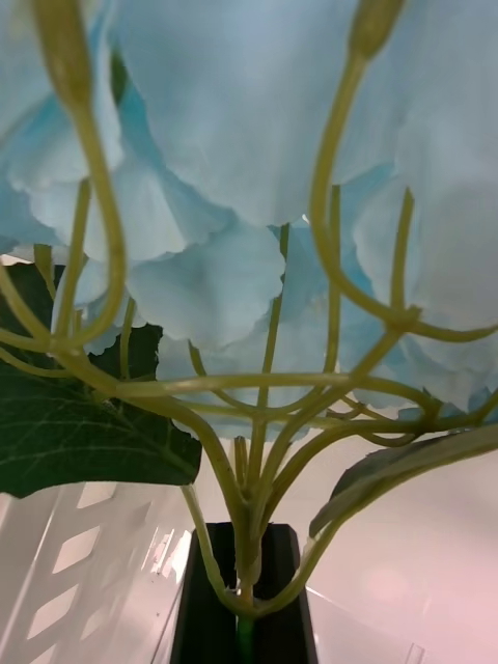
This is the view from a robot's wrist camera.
I'd like to know the distance between point (x=159, y=598) and point (x=451, y=510). Give it in cm. Return JSON.
Answer: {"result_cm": 15.0}
Give the depth of point (x=123, y=551) relative to the camera. Give it in cm. Return JSON.
Answer: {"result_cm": 20.2}
Point (x=340, y=656) is how far from point (x=346, y=461)? Give it in cm. Return JSON.
Answer: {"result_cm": 8.8}
How far into the scene is point (x=164, y=553), counting from the camera? Give it in cm. Return JSON.
Answer: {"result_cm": 20.7}
How far from the camera would you say point (x=451, y=510) is? Give it in cm. Return JSON.
Answer: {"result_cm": 18.1}
